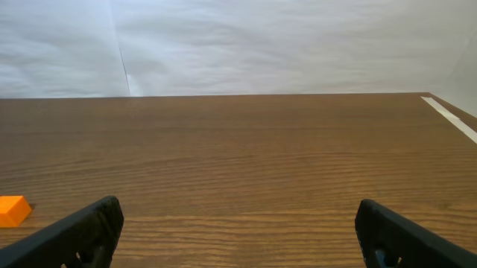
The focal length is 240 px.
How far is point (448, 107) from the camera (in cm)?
57.7
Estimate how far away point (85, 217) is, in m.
0.079
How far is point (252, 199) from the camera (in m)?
0.336
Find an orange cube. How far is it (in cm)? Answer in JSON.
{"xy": [13, 211], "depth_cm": 29.0}
